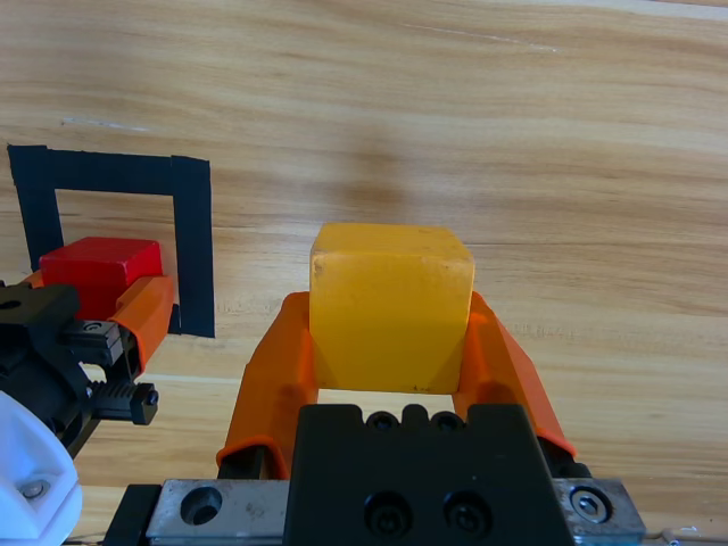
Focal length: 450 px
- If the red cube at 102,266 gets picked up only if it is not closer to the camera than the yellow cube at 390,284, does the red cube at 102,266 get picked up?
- yes
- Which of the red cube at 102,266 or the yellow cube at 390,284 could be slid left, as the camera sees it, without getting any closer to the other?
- the red cube
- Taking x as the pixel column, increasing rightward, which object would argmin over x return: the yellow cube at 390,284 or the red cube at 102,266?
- the red cube
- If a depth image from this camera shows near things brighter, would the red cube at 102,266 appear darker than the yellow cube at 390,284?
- yes
